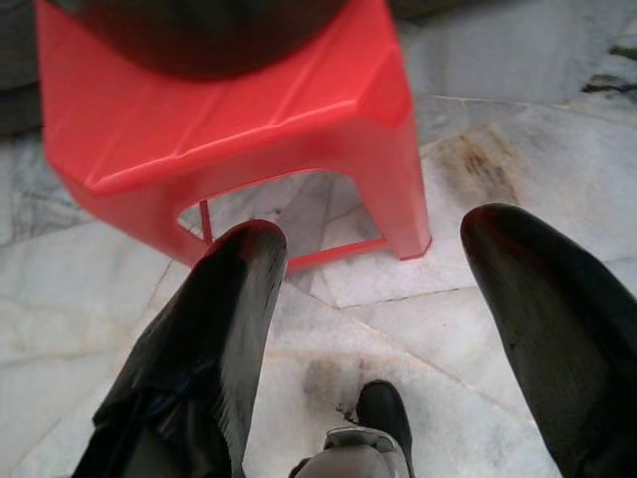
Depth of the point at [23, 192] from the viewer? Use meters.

0.862 meters.

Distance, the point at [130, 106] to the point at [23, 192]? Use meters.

0.782 meters.

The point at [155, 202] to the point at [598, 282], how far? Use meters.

0.264 meters.

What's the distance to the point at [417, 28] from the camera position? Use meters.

0.749 meters.

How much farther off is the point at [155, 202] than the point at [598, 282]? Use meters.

0.210 meters.

